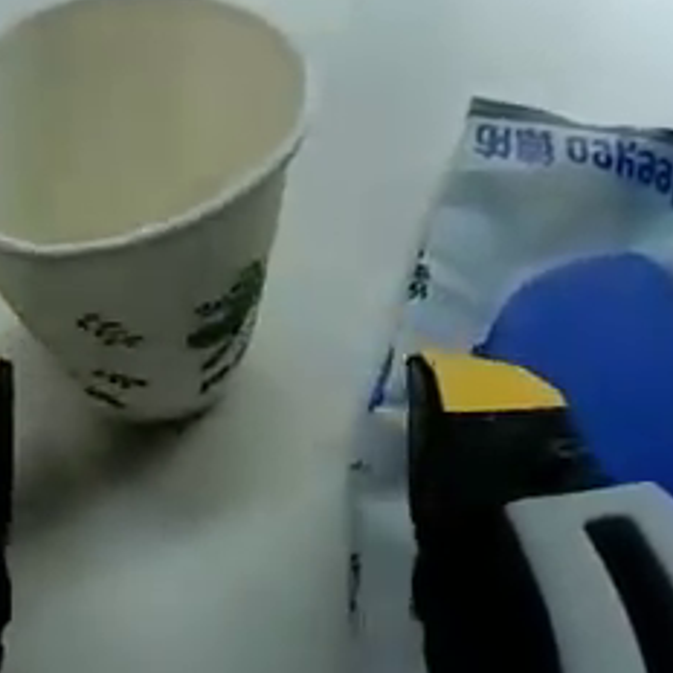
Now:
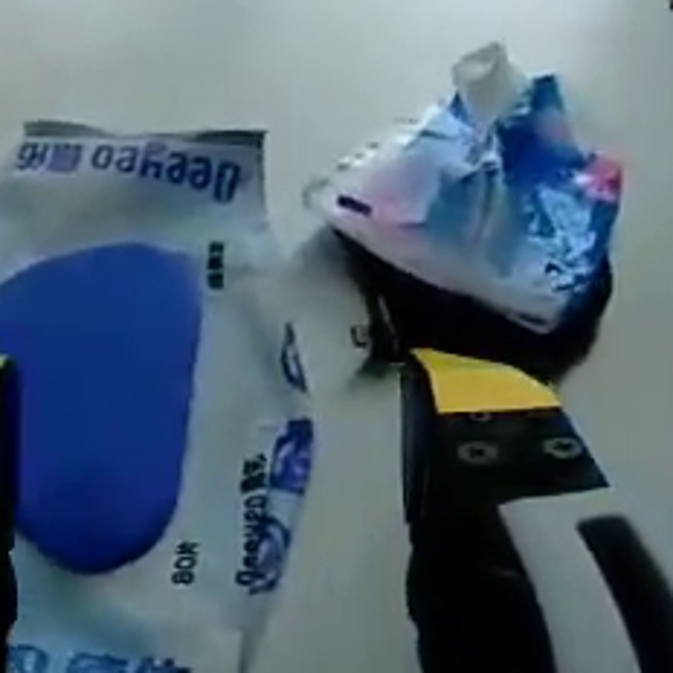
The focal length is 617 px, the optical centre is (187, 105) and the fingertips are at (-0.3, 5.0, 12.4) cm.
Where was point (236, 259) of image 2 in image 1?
out of view
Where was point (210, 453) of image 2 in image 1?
out of view
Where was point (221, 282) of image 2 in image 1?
out of view
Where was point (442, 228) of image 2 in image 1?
out of view
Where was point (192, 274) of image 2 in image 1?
out of view
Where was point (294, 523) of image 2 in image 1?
out of view
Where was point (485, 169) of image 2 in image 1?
out of view
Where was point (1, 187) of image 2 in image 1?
[471, 176]
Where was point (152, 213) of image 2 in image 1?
[635, 217]
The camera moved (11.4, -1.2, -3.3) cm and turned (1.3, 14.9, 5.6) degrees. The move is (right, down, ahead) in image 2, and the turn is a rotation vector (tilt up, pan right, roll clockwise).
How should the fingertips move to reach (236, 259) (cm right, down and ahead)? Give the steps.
In image 1: out of view, so can't triangulate
Depth ≈ 21.0 cm
Right of the camera ≈ 1.7 cm
Down from the camera ≈ 5.4 cm
Offset = (right, down, depth) − fingertips = (1.7, 5.4, 21.0) − (-0.3, 5.0, 12.4) = (2.0, 0.4, 8.6) cm
Between the fingers? no
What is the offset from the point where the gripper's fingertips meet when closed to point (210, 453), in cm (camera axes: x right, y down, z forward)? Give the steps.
In image 1: out of view, so can't triangulate
Depth ≈ 15.4 cm
Right of the camera ≈ 0.6 cm
Down from the camera ≈ 9.8 cm
Offset = (right, down, depth) − fingertips = (0.6, 9.8, 15.4) − (-0.3, 5.0, 12.4) = (0.9, 4.8, 3.0) cm
Between the fingers? no
